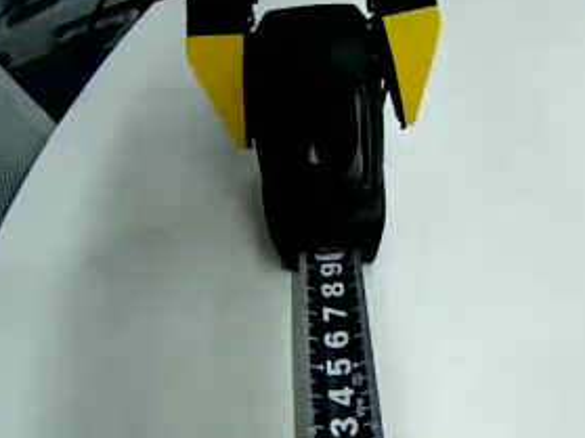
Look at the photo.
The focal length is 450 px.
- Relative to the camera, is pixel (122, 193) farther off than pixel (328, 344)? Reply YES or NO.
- YES
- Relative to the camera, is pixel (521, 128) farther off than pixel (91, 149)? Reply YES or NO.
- NO
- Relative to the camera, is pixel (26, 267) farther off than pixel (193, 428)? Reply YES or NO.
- YES
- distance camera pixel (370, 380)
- 12.6 cm
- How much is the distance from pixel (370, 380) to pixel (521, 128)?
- 17.6 cm
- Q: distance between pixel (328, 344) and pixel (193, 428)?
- 5.5 cm
